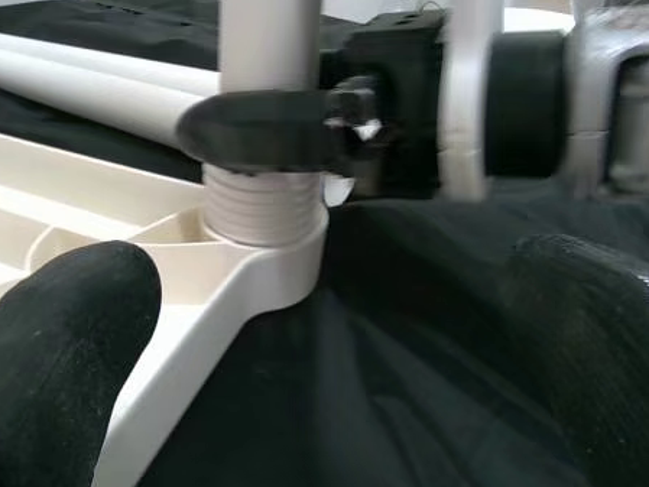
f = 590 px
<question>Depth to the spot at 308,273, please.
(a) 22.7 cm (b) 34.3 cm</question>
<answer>a</answer>
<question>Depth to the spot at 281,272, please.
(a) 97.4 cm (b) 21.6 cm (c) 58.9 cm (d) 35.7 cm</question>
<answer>b</answer>
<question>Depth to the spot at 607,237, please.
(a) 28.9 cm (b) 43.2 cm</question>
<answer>a</answer>
